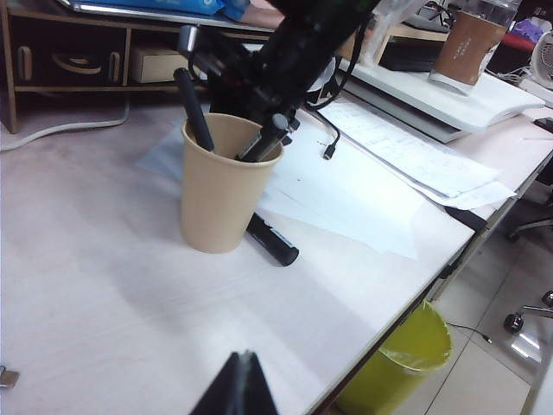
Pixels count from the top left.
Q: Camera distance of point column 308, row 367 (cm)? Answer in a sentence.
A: The camera is 25.7 centimeters from point column 308, row 367.
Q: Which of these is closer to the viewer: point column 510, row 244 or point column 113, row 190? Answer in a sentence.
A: It's point column 113, row 190.
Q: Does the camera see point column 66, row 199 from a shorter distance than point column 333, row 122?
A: yep
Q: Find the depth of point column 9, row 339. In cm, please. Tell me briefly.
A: 21.5 centimeters or so.
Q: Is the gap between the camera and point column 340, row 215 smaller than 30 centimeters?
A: nope
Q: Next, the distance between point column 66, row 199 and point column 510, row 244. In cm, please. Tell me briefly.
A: approx 229.5 centimeters
